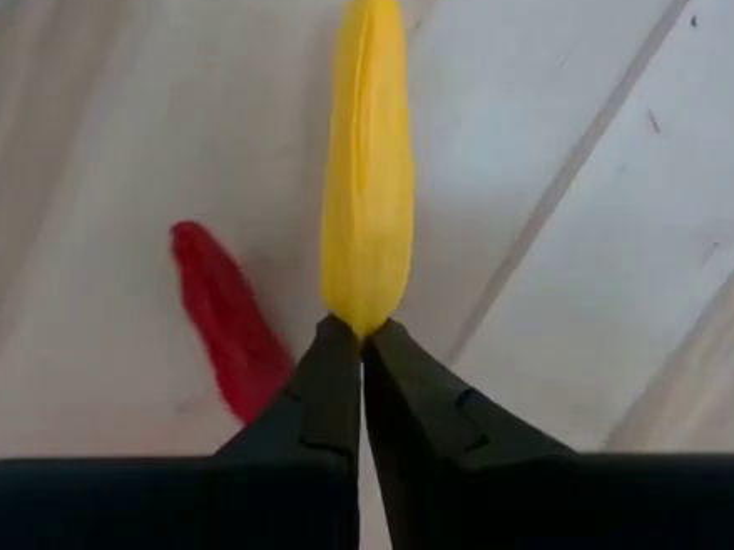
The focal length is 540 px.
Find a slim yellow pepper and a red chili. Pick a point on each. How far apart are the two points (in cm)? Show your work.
Slim yellow pepper: at (370, 147), depth ≈ 9.7 cm
Red chili: at (226, 325), depth ≈ 11.5 cm
Gap across the image ≈ 4.4 cm
Depth gap = 11.5 - 9.7 = 1.8 cm
Distance = √(gap across the image² + depth gap²) = √(4.4² + 1.8²) = 4.8 cm
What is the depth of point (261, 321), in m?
0.118
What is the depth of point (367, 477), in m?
0.130
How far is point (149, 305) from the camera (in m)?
0.119
